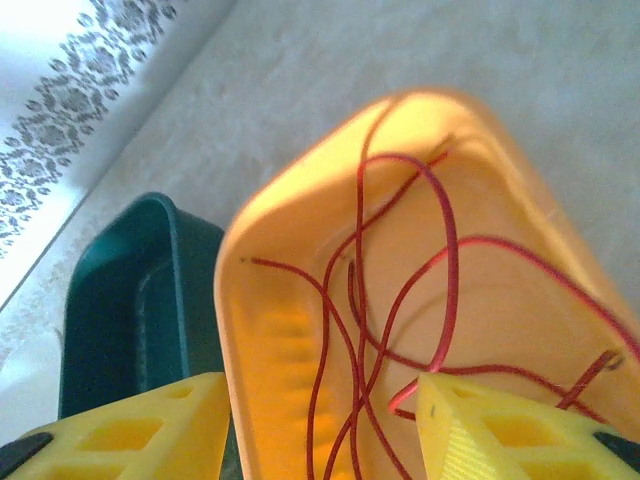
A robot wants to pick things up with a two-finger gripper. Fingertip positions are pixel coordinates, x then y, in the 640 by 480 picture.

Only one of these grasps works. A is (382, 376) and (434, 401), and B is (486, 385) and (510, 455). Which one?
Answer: A

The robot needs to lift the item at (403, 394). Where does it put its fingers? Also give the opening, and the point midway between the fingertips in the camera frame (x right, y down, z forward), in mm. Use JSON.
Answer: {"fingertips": [[376, 377], [436, 423]], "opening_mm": 38, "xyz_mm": [43, 79, 201]}

